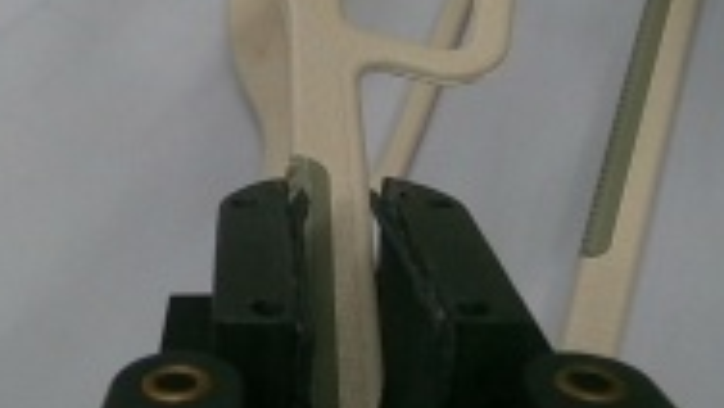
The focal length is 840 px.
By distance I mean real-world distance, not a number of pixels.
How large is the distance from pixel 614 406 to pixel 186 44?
193mm

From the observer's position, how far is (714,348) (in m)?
0.19

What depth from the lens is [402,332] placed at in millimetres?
85

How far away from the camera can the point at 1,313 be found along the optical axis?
198 millimetres

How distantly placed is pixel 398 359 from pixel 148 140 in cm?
15.4

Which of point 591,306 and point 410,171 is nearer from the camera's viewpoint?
point 591,306

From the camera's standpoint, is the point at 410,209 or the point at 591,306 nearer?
the point at 410,209

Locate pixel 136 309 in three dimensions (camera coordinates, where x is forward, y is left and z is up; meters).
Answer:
(0.197, 0.055, -0.026)

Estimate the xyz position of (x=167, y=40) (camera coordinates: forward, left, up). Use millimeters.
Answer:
(240, 57, 48)

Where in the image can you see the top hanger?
(321, 71)

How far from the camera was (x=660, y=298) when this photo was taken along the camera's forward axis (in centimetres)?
19.5

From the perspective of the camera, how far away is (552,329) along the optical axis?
0.19m

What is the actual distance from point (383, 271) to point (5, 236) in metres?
0.15

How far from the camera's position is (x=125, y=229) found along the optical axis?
0.21 meters

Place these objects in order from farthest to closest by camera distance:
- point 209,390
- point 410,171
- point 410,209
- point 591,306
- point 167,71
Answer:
point 167,71, point 410,171, point 591,306, point 410,209, point 209,390

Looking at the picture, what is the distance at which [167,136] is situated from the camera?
0.22 meters

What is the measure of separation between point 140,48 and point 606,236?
0.14 meters

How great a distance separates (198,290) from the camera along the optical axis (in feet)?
0.65
